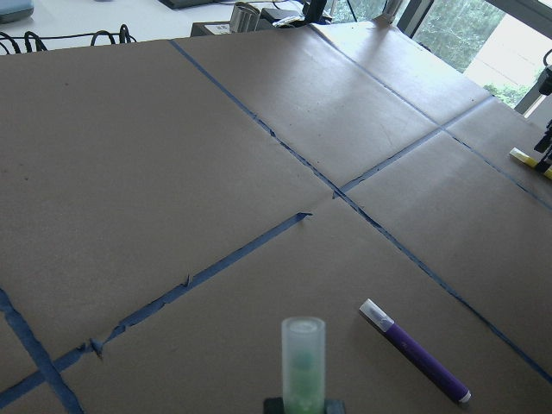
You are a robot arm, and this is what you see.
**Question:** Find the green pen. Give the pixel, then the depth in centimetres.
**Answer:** x=303, y=363, 16.1 cm

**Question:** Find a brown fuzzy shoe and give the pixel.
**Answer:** I don't see any brown fuzzy shoe in this image.

